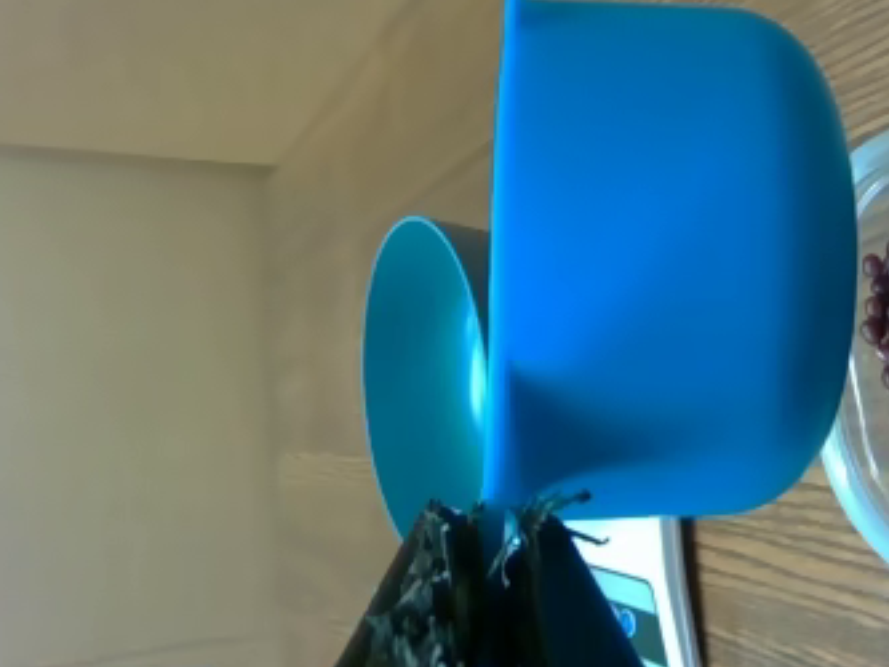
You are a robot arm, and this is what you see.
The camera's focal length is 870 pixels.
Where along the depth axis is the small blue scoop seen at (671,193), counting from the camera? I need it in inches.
3.7 inches.

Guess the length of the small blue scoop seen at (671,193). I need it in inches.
2.4 inches.

